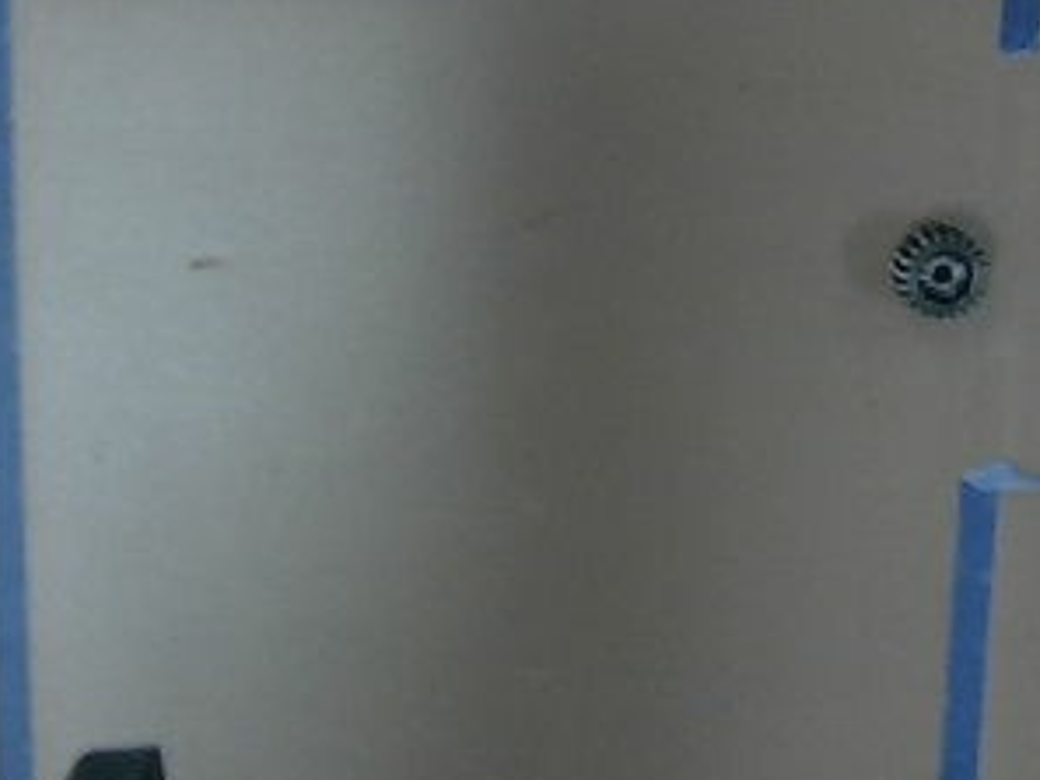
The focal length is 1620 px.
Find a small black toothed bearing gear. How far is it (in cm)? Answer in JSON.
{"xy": [940, 274], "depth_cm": 39.1}
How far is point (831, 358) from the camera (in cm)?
39.6
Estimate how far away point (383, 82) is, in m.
0.385
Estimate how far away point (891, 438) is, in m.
0.399
